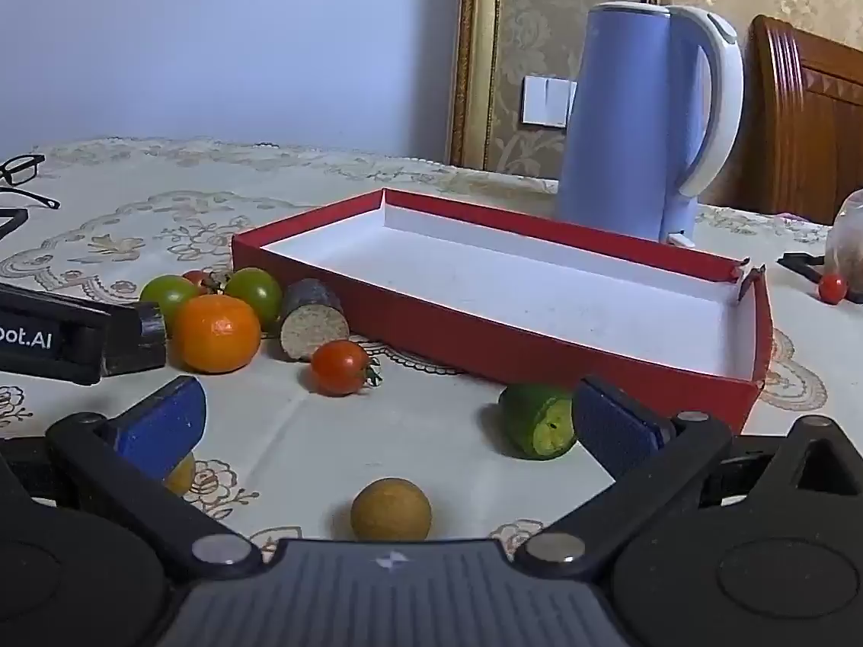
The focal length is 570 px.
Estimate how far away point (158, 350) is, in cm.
26.1
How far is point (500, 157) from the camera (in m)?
1.065
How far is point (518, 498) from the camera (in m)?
0.198
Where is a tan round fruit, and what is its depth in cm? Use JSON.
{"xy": [389, 509], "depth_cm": 16.6}
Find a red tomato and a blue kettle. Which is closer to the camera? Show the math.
Red tomato: pixel (343, 368), depth ≈ 25.7 cm
Blue kettle: pixel (644, 151), depth ≈ 47.9 cm
Depths: 25.7 < 47.9
Closer to the camera: red tomato
